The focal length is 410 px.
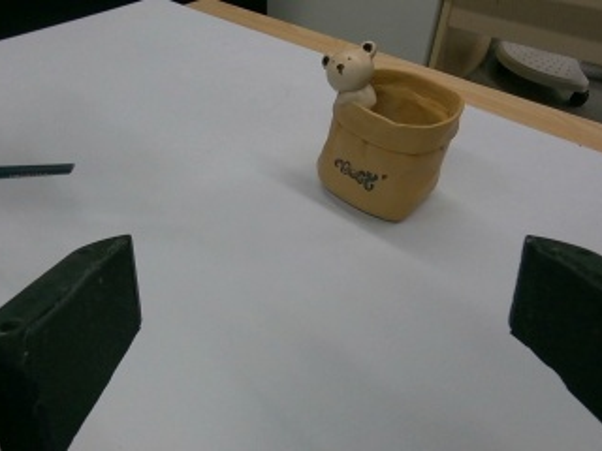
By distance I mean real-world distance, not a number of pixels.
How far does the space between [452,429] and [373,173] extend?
0.478 feet

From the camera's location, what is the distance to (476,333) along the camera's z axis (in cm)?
22.2

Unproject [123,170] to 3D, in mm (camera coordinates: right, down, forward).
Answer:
(-139, -44, 315)

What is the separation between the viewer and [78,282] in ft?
0.22

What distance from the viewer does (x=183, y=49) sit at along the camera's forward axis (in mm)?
484

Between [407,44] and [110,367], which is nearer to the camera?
[110,367]

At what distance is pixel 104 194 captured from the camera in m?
0.29

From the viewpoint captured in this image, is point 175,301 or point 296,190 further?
point 296,190

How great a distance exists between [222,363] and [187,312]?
0.124 feet

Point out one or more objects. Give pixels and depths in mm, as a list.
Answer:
- tan sack-shaped pot [388, 141]: 238 mm

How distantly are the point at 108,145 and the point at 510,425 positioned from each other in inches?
13.29

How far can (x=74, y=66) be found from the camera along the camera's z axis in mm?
444

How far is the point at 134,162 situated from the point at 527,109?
39.4 centimetres

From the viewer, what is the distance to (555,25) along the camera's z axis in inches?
47.07

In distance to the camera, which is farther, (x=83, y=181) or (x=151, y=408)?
(x=83, y=181)

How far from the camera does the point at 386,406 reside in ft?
0.63

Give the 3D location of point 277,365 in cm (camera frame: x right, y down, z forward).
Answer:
(-1.2, 7.0, 20.5)

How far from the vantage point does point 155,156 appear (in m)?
0.33
